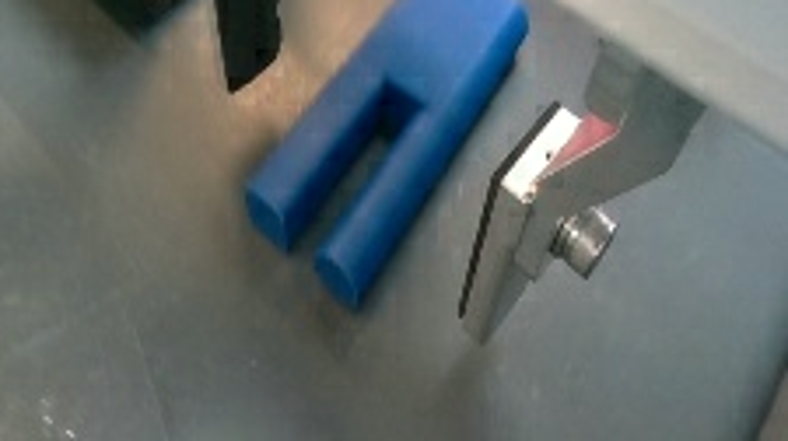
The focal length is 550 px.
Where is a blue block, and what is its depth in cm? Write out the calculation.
Position in the image: (429, 71)
Endpoints: (331, 84), (447, 162)
Span in pixels = sqrt((447 - 331)**2 + (162 - 84)**2) = 140 px
Real span ~ 3.9 cm
Depth = focal length * real span / span in pixels = 550 * 3.9 / 140 = 15.3 cm
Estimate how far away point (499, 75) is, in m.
0.177
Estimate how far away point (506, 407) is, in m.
0.139
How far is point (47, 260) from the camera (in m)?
0.159
